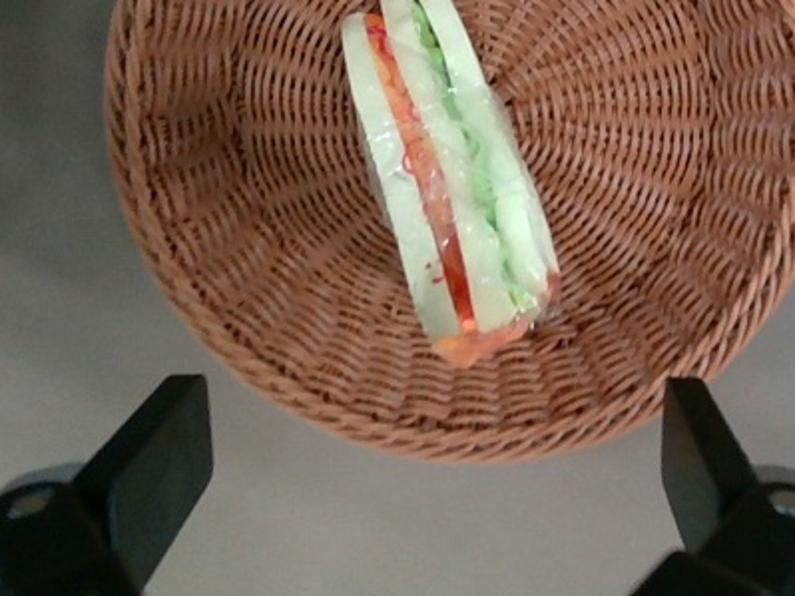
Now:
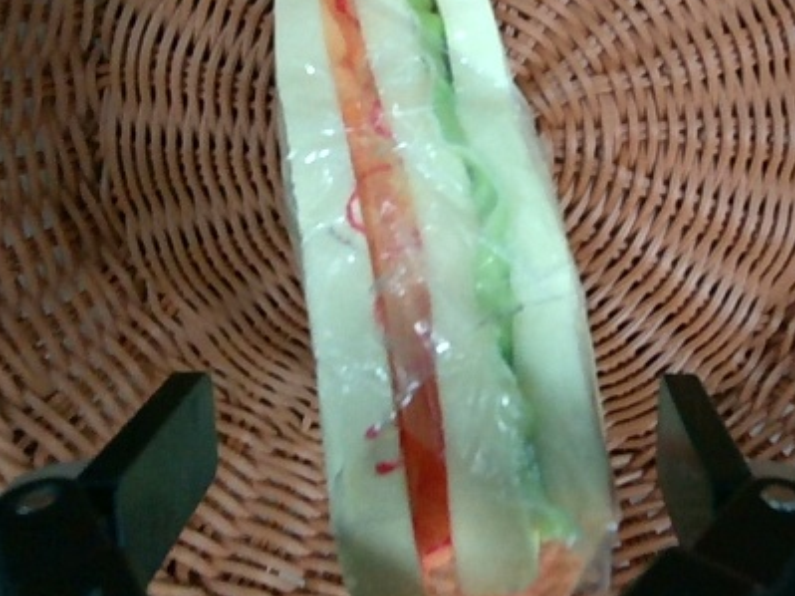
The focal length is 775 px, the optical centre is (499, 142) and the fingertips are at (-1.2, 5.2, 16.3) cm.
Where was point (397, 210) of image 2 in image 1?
[428, 160]
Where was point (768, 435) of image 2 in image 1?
[685, 278]
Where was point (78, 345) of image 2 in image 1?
[250, 274]
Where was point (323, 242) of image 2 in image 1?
[392, 181]
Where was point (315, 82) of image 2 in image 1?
[375, 96]
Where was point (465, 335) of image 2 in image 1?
[469, 215]
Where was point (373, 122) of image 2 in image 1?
[410, 115]
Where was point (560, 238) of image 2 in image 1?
[518, 163]
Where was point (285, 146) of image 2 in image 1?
[362, 135]
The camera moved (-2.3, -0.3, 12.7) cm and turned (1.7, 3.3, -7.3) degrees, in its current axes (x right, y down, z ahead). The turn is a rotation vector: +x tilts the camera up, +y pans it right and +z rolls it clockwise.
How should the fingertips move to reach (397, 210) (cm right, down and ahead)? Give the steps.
In image 1: (428, 160)
Lens distortion: small
Without the rotation = (428, 160) rotated by (-1.7, -3.3, 7.3) degrees = (380, 171)
Disparity in y = 171 - 210 = -39 px
Pixels from centre = 171 - 142 = 29 px
Depth = (focal length × move down - pixels from centre × move ahead) / disparity = (775 × (-0.3) - 29 × 12.7) / (-39) = (-232.5 - 368.3) / (-39) = -600.8 / (-39) = 15.4 cm
Right of the camera = (x - centre x) × depth / focal length = (397 - 499) × 15.4 / 775 = -2.0 cm
Down from the camera = (y - centre y) × depth / focal length = (210 - 142) × 15.4 / 775 = 1.4 cm
From the fingertips = (right, down, depth) - fingertips = (-2.0, 1.4, 15.4) - (-1.2, 5.2, 16.3) = (-0.8, -3.8, -0.9) cm
Between the fingers? no
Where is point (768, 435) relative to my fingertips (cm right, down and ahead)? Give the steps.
In image 1: (685, 278)
Lens distortion: small
Without the rotation = (685, 278) rotated by (-1.7, -3.3, 7.3) degrees = (619, 320)
Disparity in x = 619 - 768 = -149 px
Pixels from centre = 619 - 499 = 120 px
Depth = (focal length × move right - pixels from centre × move ahead) / disparity = (775 × (-2.3) - 120 × 12.7) / (-149) = (-1782.5 - 1524) / (-149) = -3306.5 / (-149) = 22.2 cm
Right of the camera = (x - centre x) × depth / focal length = (768 - 499) × 22.2 / 775 = 7.7 cm
Down from the camera = (y - centre y) × depth / focal length = (435 - 142) × 22.2 / 775 = 8.4 cm
From the fingertips = (right, down, depth) - fingertips = (7.7, 8.4, 22.2) - (-1.2, 5.2, 16.3) = (8.9, 3.2, 5.9) cm
Between the fingers? no
